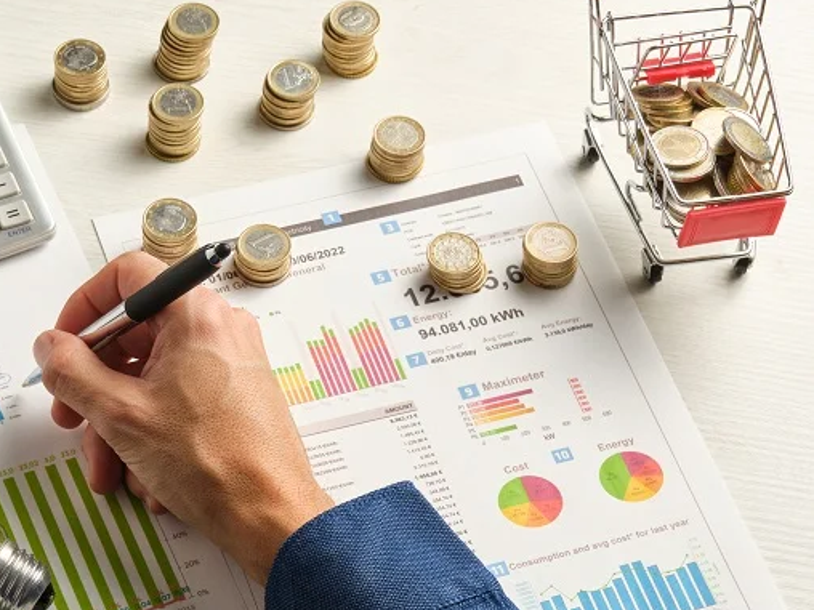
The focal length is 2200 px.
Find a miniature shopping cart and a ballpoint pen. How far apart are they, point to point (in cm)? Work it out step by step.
Miniature shopping cart: at (683, 63), depth ≈ 98.9 cm
Ballpoint pen: at (151, 298), depth ≈ 86.5 cm
Offset across the image ≈ 25.6 cm
Depth offset = 98.9 − 86.5 = 12.4 cm
Distance = √(offset across the image² + depth offset²) = √(25.6² + 12.4²) = 28.4 cm
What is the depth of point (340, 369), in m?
0.923
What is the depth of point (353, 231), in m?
0.965
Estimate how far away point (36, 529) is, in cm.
87.9
